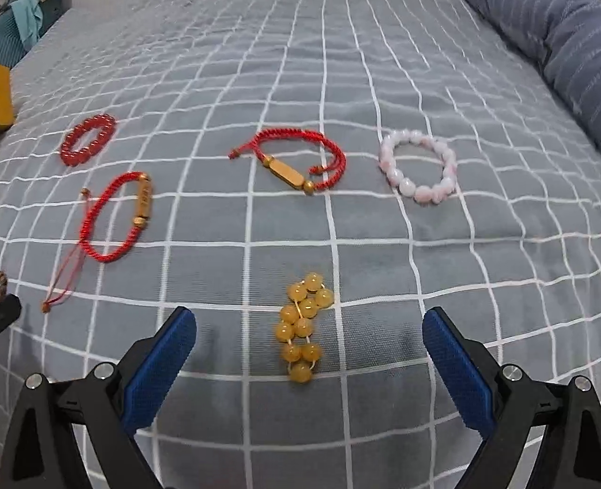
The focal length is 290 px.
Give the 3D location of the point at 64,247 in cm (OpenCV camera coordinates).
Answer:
(-17.4, 0.5, 16.1)

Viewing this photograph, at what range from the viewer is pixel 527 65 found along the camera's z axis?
37.2 centimetres

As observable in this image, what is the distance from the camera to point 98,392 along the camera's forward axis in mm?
57

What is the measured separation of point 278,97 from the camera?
0.802 ft

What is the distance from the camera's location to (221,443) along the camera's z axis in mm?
114

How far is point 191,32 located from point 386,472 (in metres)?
0.586

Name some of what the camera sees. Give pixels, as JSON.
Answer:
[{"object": "pink bracelet", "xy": [417, 168]}, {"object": "yellow bracelet", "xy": [305, 330]}]

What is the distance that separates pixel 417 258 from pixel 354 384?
0.269 ft

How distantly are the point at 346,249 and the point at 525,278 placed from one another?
130 mm

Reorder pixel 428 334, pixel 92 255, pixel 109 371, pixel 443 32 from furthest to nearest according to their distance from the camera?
pixel 443 32, pixel 92 255, pixel 428 334, pixel 109 371

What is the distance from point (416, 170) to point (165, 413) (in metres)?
0.225

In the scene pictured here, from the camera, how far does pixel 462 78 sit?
0.967ft

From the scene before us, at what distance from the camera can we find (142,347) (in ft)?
0.267

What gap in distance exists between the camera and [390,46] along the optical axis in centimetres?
33.6

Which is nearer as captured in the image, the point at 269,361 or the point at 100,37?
the point at 269,361

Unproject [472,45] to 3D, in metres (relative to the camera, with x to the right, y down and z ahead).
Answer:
(0.327, -0.377, 0.381)

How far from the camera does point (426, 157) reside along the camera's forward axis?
0.205 meters

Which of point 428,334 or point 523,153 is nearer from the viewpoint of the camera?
point 428,334
